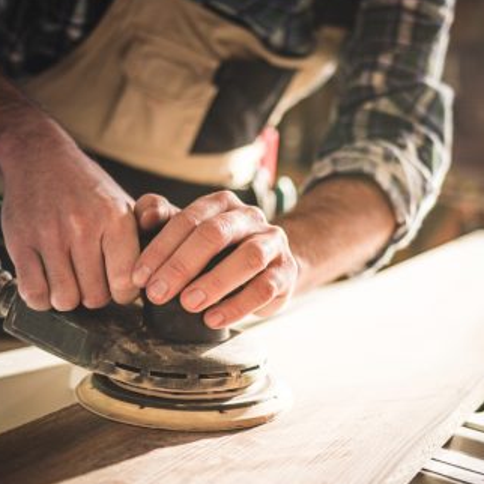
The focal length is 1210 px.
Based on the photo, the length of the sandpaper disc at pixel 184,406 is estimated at 0.150 meters.
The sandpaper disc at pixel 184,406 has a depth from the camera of 0.875 meters.
